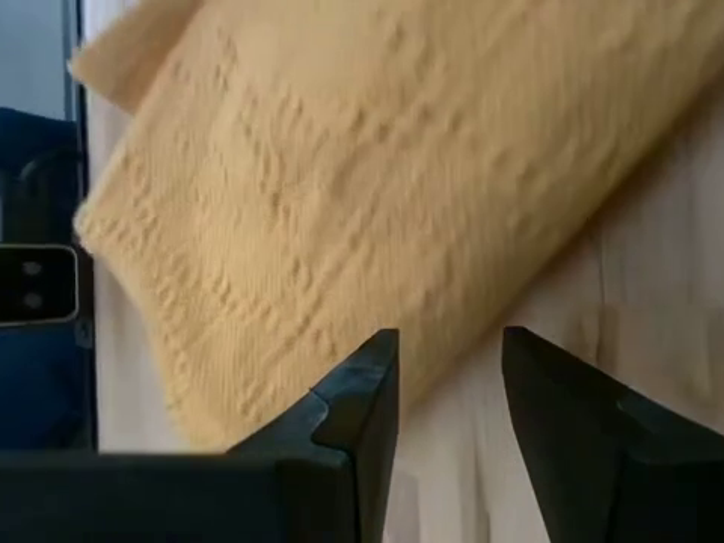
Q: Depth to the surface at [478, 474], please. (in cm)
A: 14.2 centimeters.
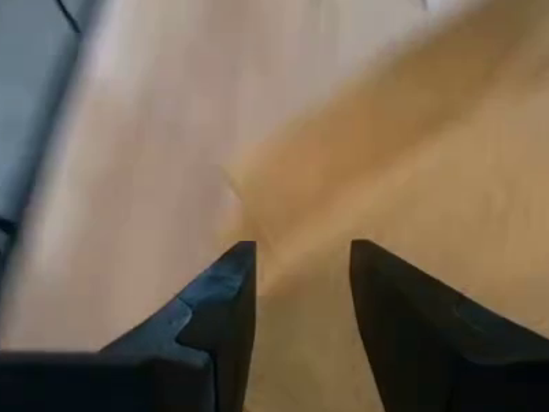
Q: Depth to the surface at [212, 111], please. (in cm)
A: 20.8 centimeters.
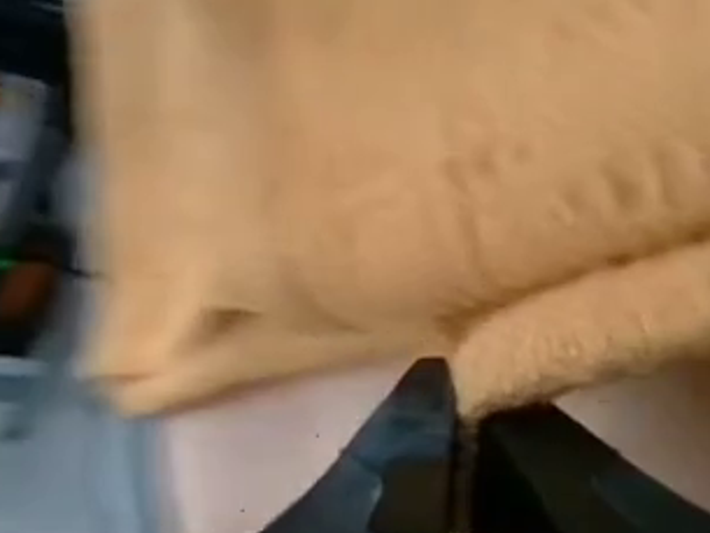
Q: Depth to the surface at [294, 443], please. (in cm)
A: 21.9 centimeters.
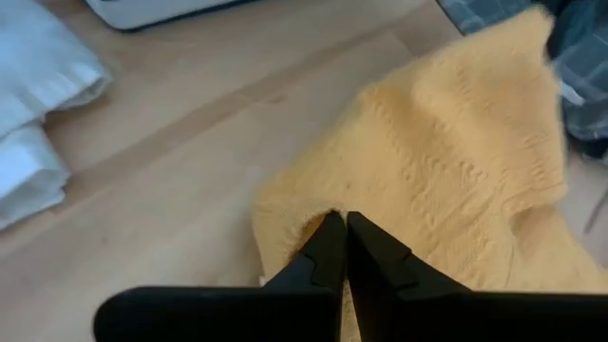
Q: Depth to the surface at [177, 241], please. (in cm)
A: 17.5 centimeters.
